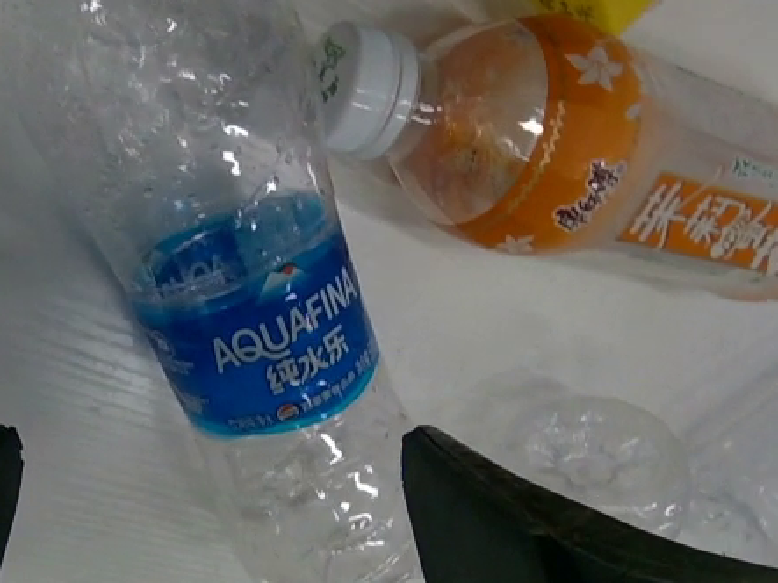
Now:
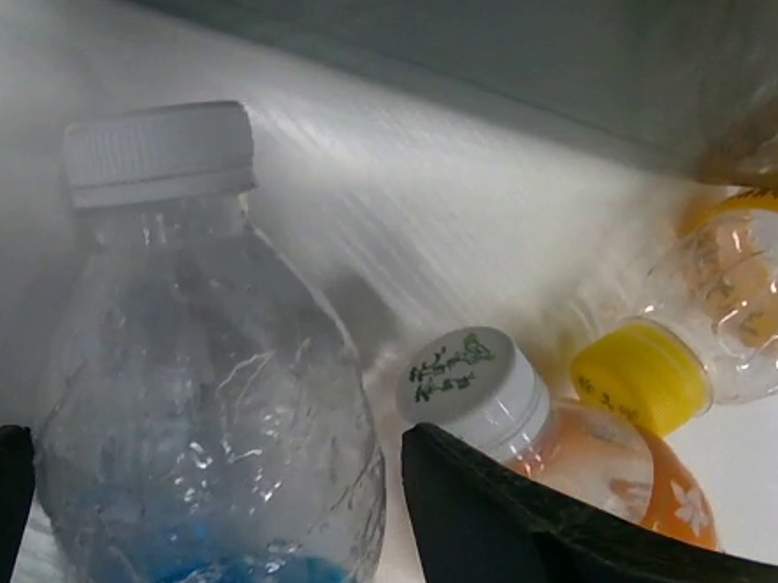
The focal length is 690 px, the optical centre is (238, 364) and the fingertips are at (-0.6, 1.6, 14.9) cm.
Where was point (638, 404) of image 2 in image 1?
[591, 2]
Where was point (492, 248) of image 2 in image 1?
out of view
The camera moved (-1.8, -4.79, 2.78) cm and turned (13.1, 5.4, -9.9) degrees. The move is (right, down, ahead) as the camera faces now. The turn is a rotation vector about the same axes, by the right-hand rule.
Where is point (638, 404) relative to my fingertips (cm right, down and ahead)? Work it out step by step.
In image 1: (591, 2)
Lens distortion: small
With the camera's turn undone = (591, 2) rotated by (-13.1, -5.4, 9.9) degrees = (527, 246)
Parallax in y = 246 − 404 = -158 px
Pixels from centre = 246 − 364 = -118 px
Depth = (focal length × move down − pixels from centre × move ahead) / parallax = (690 × (-4.79) − (-118) × 2.78) / (-158) = (-3305.1 − (-328.04)) / (-158) = -2977.06 / (-158) = 18.8 cm
Right of the camera = (x − centre x) × depth / focal length = (638 − 238) × 18.8 / 690 = 10.9 cm
Down from the camera = (y − centre y) × depth / focal length = (404 − 364) × 18.8 / 690 = 1.1 cm
From the fingertips = (right, down, depth) − fingertips = (10.9, 1.1, 18.8) − (-0.6, 1.6, 14.9) = (11.5, -0.5, 3.9) cm
Would the fingertips close on that exact spot? no
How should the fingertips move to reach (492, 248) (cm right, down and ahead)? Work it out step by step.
In image 1: out of view, so can't triangulate
Depth by eye ≈ 19.4 cm
Right of the camera = (x − centre x) × depth / focal length = (492 − 238) × 19.4 / 690 = 7.1 cm
Down from the camera = (y − centre y) × depth / focal length = (248 − 364) × 19.4 / 690 = -3.3 cm
From the fingertips = (right, down, depth) − fingertips = (7.1, -3.3, 19.4) − (-0.6, 1.6, 14.9) = (7.7, -4.9, 4.5) cm
Would the fingertips close on that exact spot? no
